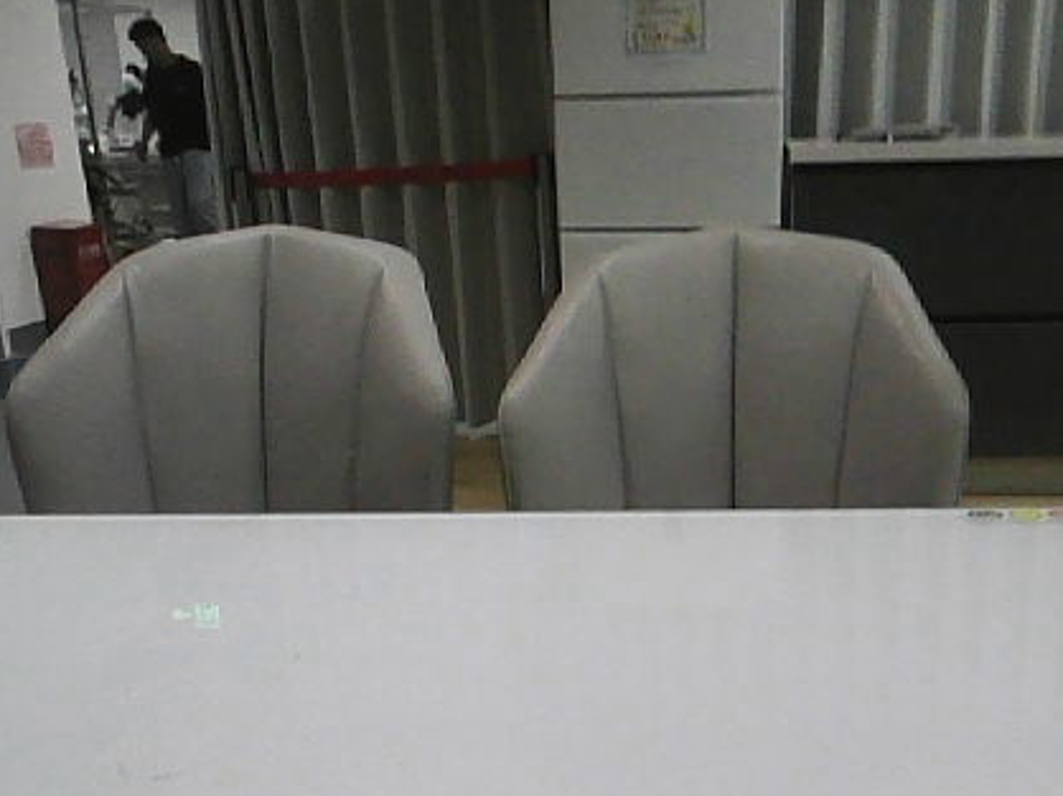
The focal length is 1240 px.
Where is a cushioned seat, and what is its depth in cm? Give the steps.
Pixel: (247, 372)
Edge pixels: (23, 371), (445, 367)
Size in the image = √((445 − 23)² + (371 − 367)²) = 422 px
Physical size ≈ 41.7 cm
Depth = focal length × physical size / size in the image = 1240 × 41.7 / 422 = 122.5 cm
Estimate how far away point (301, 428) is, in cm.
132.5
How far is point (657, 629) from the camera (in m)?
0.719
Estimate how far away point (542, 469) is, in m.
1.219
